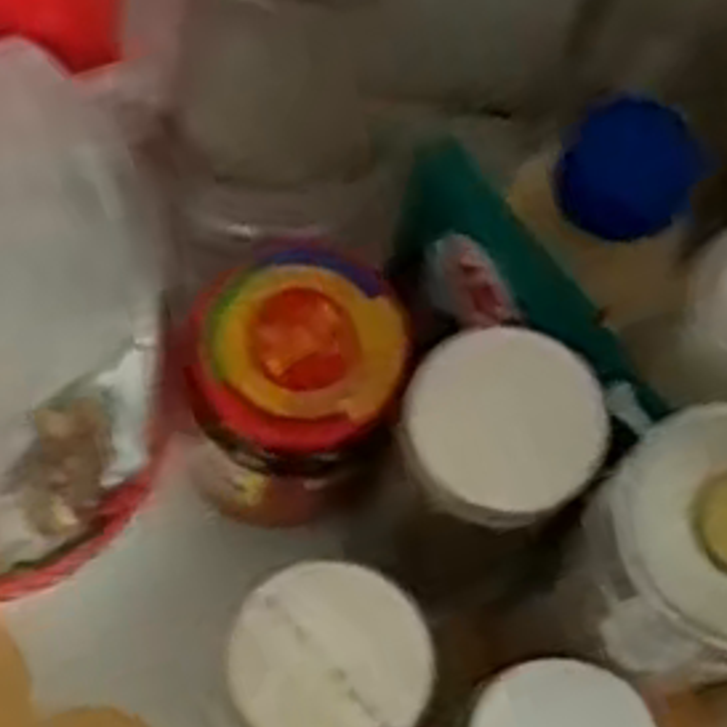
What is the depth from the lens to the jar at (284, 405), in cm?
54.6
